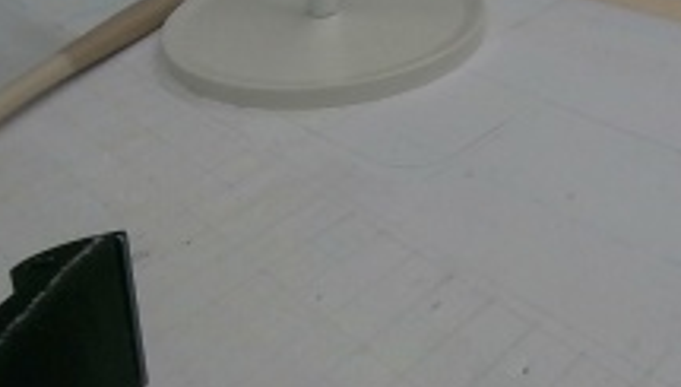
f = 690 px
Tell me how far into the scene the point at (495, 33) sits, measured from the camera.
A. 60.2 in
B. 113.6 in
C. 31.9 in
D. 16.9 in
D
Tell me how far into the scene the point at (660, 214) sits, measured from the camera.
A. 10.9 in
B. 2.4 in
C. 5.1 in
A
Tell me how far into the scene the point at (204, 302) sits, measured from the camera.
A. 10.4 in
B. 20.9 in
A
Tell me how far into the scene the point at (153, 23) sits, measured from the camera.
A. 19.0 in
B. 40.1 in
A
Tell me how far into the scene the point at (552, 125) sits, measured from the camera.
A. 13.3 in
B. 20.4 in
A
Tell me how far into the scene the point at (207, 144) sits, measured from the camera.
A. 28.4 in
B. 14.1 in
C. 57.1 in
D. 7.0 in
B
